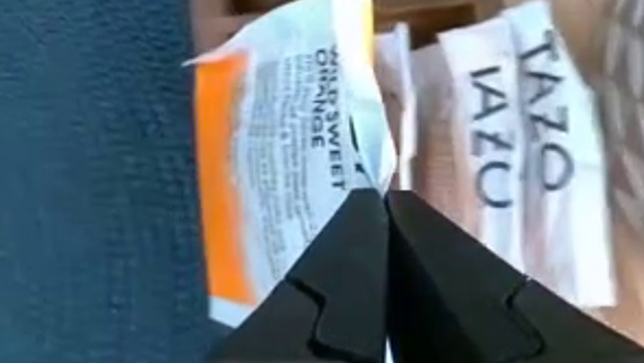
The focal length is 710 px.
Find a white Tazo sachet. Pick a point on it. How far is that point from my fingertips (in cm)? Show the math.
Where the fingertips would meet: pixel (390, 217), depth ≈ 10.9 cm
White Tazo sachet: pixel (566, 195), depth ≈ 14.4 cm
Forward = object depth − fingertip depth = 14.4 − 10.9 = 3.5 cm
Right of the fingertips ≈ 3.9 cm
Down from the fingertips ≈ 0.2 cm
Total distance = √(forward² + right² + down²) = √(3.5² + 3.9² + 0.2²) = 5.2 cm
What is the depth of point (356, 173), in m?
0.117
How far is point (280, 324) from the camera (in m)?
0.064
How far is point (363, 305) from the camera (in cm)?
6.8
